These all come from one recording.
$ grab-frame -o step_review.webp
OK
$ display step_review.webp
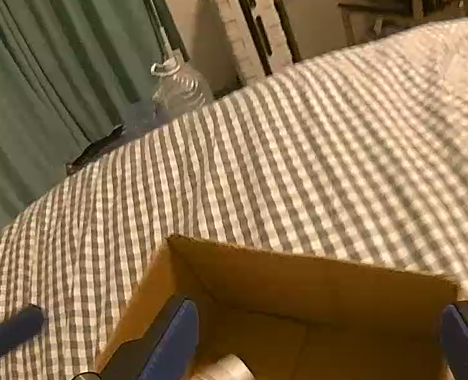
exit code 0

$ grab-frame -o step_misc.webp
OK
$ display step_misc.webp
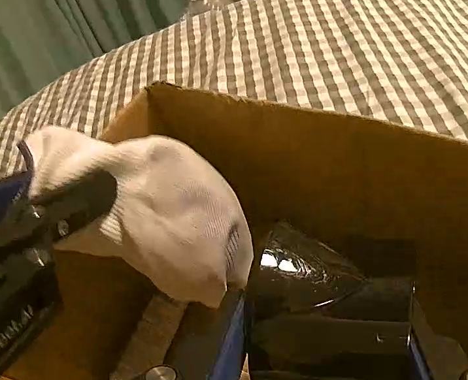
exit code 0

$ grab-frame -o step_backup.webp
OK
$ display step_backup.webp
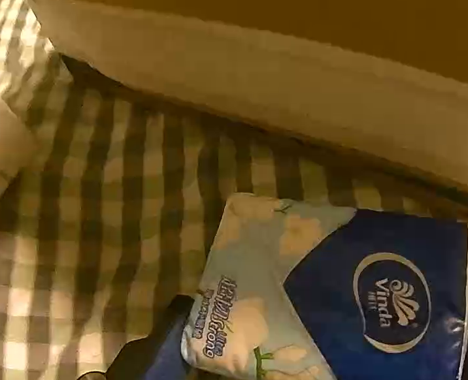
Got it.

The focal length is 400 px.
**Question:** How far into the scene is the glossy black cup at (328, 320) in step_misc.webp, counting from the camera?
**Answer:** 9.6 centimeters.

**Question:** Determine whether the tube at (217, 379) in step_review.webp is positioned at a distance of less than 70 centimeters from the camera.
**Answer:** Yes.

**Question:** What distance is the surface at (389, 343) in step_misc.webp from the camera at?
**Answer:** 8.7 centimeters.

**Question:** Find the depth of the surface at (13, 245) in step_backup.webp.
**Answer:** 13.9 centimeters.

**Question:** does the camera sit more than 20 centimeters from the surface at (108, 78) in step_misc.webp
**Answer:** Yes.

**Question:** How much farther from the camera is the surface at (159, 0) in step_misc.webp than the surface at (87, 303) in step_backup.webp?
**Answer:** 198.9 centimeters.

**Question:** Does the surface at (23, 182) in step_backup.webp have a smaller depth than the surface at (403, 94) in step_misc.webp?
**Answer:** Yes.

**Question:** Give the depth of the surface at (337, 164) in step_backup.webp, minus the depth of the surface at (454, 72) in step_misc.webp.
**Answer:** -17.5 centimeters.

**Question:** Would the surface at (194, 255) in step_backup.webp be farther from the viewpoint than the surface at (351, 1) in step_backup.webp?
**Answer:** Yes.

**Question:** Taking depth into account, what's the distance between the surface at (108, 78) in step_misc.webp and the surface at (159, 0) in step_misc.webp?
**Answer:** 187.5 centimeters.

